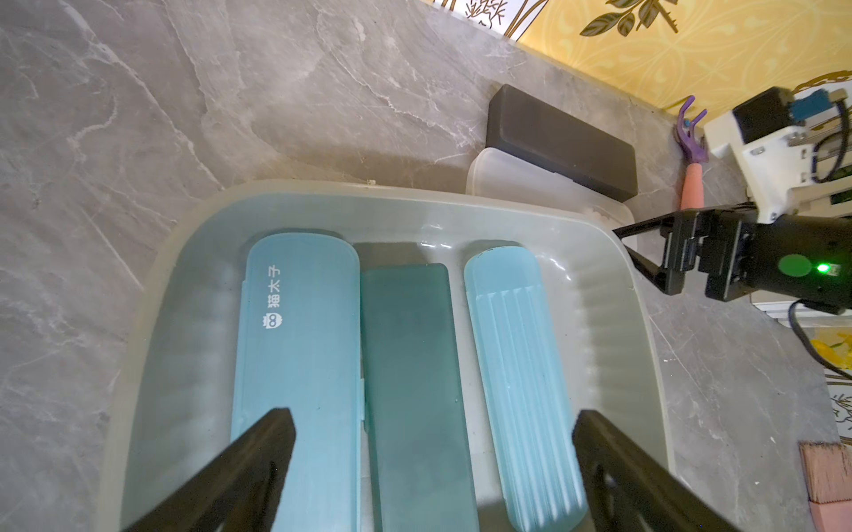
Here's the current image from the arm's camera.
What lateral correction lines the TCP up with the light blue case at [530, 416] (mm)? Roughly is fine. Reply in plain English. The lateral shift required before the jaws line up with the light blue case at [530, 416] is 85 millimetres right.
Distance from the jaw tips to the light blue case at [530, 416] along the approach axis (mm)? Roughly is fine. Reply in plain English. Along the gripper's pointing direction, the light blue case at [530, 416] lies ahead of the fingertips by 102 millimetres.
